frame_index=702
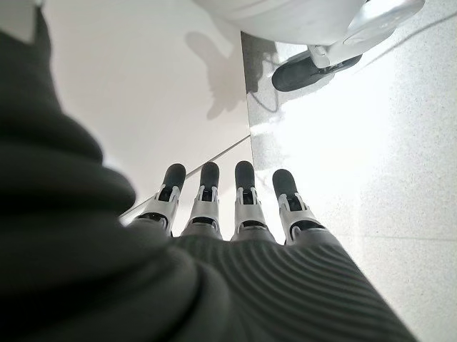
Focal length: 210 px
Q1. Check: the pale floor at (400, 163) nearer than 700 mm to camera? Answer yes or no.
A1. Yes.

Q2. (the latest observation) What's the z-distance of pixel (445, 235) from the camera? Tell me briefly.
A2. It's roughly 486 mm from the lens.

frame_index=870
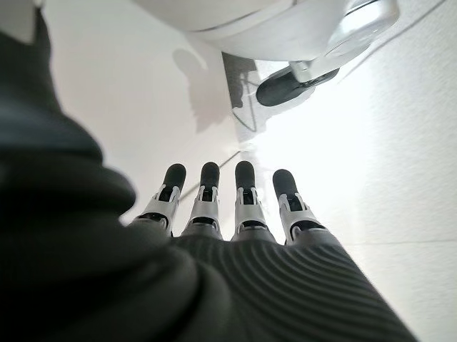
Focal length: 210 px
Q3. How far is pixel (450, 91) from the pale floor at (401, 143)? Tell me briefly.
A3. Somewhere around 134 mm.

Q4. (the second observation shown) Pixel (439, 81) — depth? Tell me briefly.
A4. The depth is 424 mm.

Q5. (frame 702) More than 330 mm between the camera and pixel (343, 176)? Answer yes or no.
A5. Yes.

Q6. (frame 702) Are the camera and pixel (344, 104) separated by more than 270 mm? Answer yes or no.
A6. Yes.

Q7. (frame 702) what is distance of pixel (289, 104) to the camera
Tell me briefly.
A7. It's 534 mm away.

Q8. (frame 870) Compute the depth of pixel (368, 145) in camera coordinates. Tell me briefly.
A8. Estimated at 492 mm.

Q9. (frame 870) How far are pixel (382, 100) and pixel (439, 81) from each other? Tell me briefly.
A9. approx 107 mm

